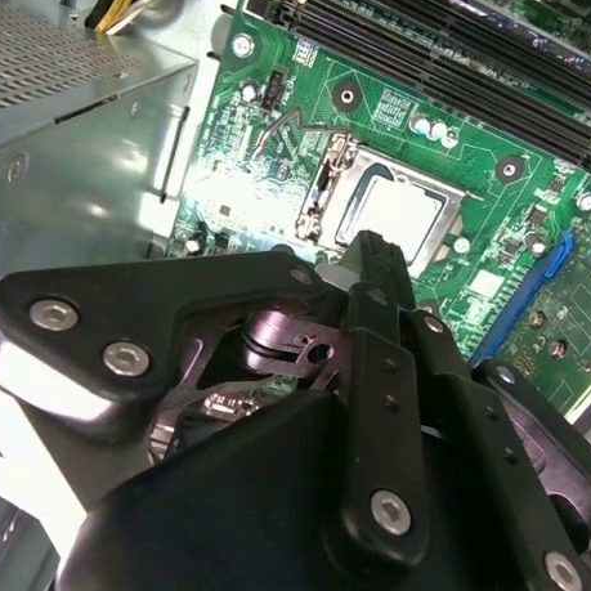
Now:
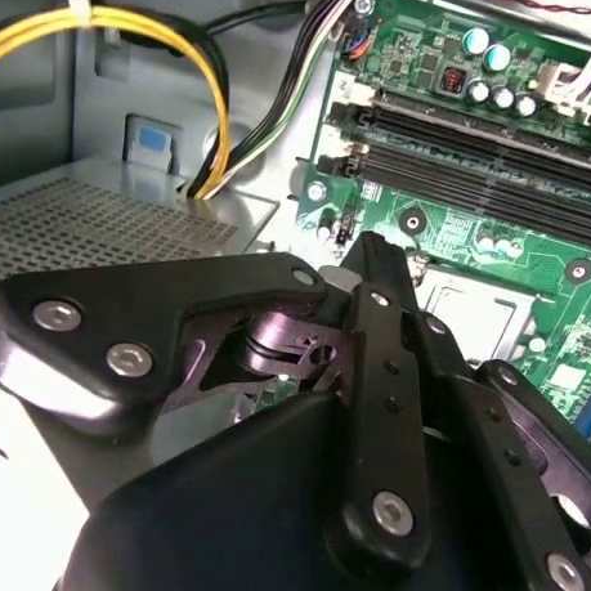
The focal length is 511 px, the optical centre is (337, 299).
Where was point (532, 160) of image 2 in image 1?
[478, 34]
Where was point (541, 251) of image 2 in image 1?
[475, 144]
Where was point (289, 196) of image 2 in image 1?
[209, 53]
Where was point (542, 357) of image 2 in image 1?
[465, 260]
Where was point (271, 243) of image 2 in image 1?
[185, 108]
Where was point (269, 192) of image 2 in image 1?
[187, 46]
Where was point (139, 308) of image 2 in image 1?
on the gripper
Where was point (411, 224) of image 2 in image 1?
[345, 98]
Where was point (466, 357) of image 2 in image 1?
hidden
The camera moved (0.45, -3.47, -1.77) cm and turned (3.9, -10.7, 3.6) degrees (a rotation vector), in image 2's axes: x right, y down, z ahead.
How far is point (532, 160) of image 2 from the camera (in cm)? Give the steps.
Match in image 1: (478, 34)
Lens distortion: small
Without the rotation = (478, 34) rotated by (-3.9, 10.7, -3.6) degrees = (564, 49)
Disparity in y = 49 - 160 = -111 px
Pixels from centre = 49 - 299 = -250 px
Depth = (focal length * move down - pixels from centre * move ahead) / disparity = (511 * (-3.47) - (-250) * (-1.77)) / (-111) = (-1773.17 - 442.5) / (-111) = -2215.67 / (-111) = 20.0 cm
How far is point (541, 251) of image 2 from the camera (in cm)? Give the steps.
Match in image 1: (475, 144)
Lens distortion: small
Without the rotation = (475, 144) rotated by (-3.9, 10.7, -3.6) degrees = (570, 160)
Disparity in y = 160 - 251 = -91 px
Pixels from centre = 160 - 299 = -139 px
Depth = (focal length * move down - pixels from centre * move ahead) / disparity = (511 * (-3.47) - (-139) * (-1.77)) / (-91) = (-1773.17 - 246.03) / (-91) = -2019.2 / (-91) = 22.2 cm
